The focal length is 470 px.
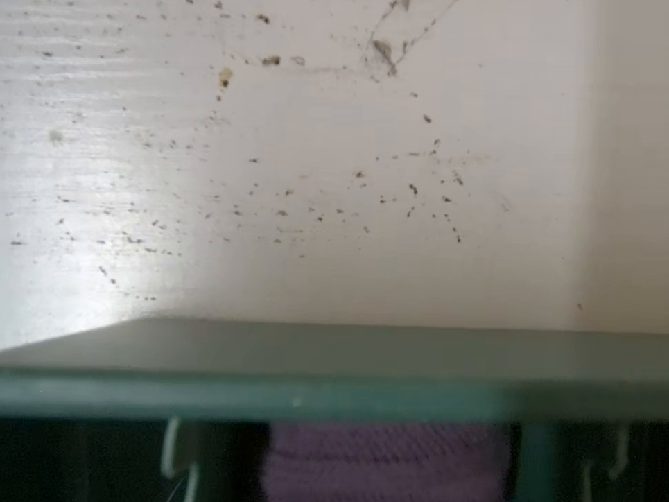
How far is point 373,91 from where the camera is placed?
134 mm

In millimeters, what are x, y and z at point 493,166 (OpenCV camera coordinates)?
(47, -23, 134)

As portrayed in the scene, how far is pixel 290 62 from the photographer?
5.30 inches

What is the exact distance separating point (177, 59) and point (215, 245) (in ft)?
0.16

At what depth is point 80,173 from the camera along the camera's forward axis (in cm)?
13.6

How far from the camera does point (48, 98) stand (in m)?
0.14

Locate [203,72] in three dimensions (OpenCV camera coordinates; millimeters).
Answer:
(-34, -45, 135)

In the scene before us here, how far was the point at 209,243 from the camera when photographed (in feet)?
0.45

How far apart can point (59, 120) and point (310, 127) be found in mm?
66

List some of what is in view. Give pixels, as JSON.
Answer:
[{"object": "purple sock", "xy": [386, 491]}]

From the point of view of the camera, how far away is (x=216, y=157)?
13.6cm

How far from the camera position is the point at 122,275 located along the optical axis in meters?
0.14

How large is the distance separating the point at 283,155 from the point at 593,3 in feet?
0.32

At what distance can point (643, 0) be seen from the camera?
132 mm

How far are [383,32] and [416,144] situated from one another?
3.0 cm
